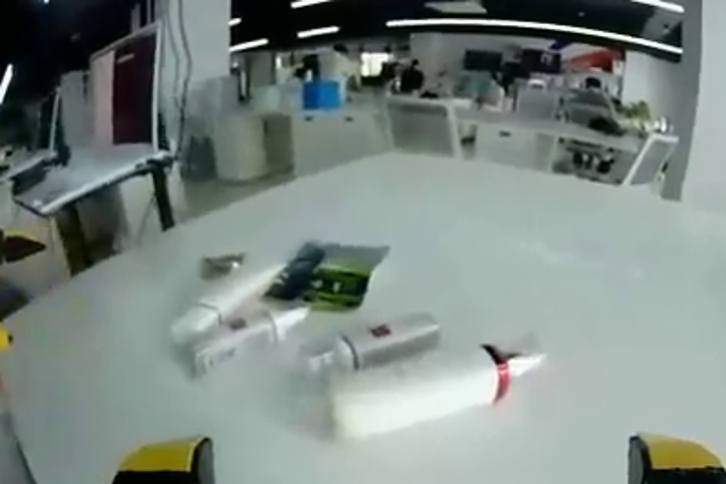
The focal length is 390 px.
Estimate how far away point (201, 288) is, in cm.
41.8
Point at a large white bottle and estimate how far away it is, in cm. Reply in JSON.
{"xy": [384, 399], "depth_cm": 24.4}
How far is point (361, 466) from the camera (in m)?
0.23
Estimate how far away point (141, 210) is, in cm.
166.9
